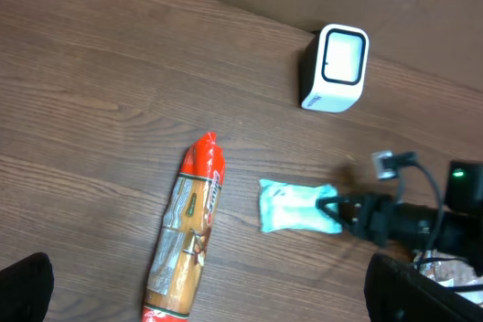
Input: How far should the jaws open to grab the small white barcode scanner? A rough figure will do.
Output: 10 cm
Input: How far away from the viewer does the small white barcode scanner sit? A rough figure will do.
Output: 48 cm
